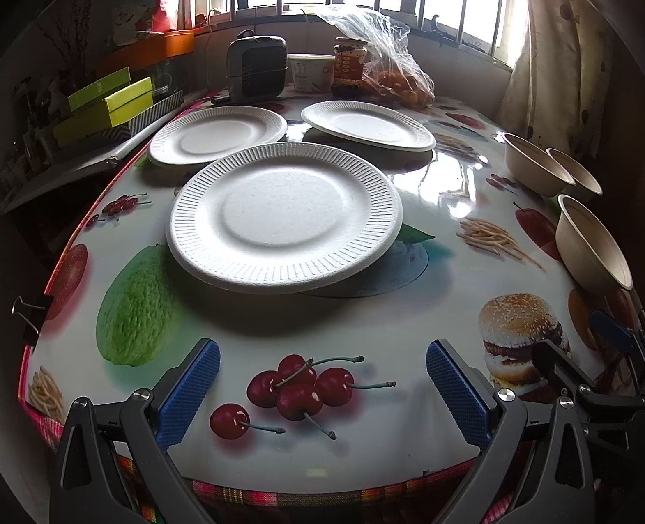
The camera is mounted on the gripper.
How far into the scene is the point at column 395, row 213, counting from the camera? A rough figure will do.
163 mm
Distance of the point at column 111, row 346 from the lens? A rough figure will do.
104 mm
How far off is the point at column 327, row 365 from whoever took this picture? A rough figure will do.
111 mm
